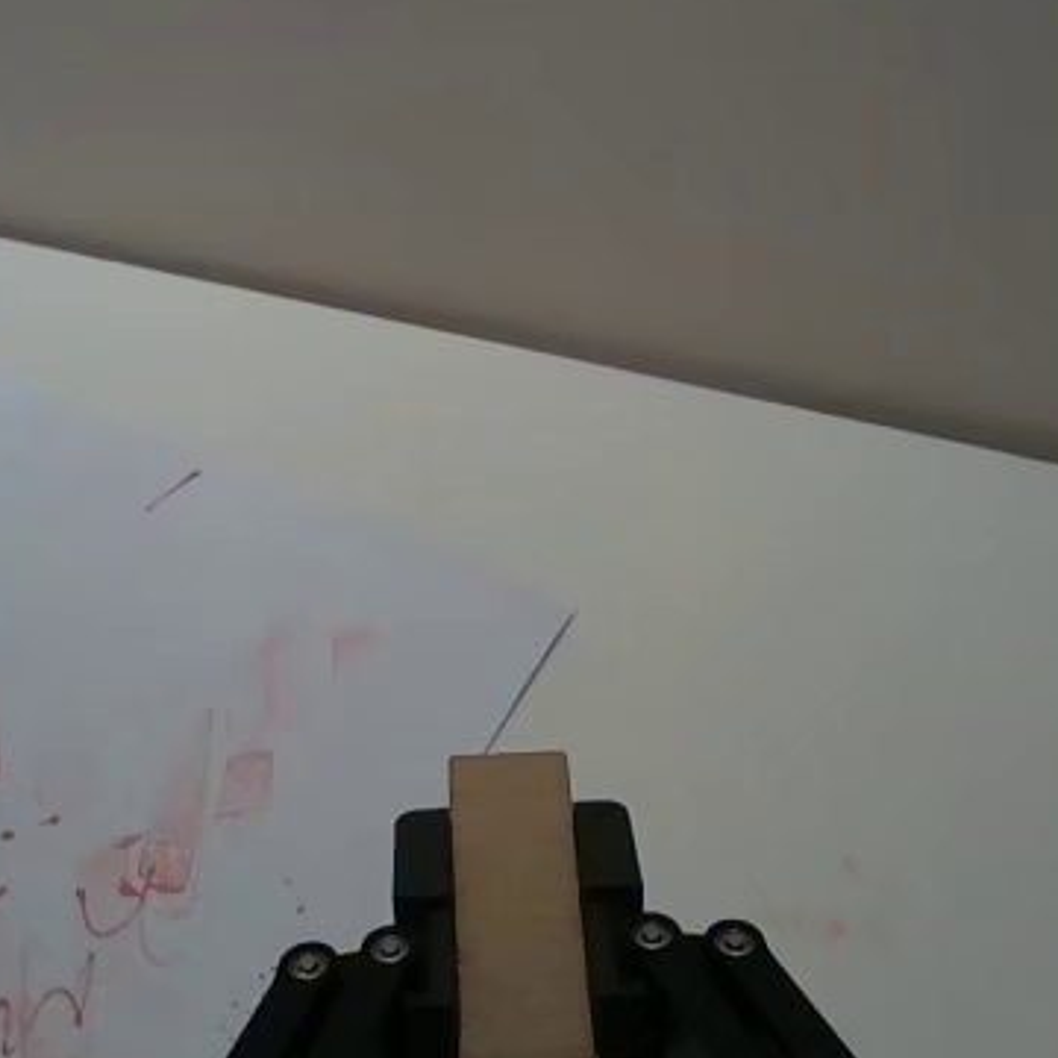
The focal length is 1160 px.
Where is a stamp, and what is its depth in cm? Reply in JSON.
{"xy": [521, 909], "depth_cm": 14.9}
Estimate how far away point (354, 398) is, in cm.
38.8
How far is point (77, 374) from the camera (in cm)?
39.6
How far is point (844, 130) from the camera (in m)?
0.320
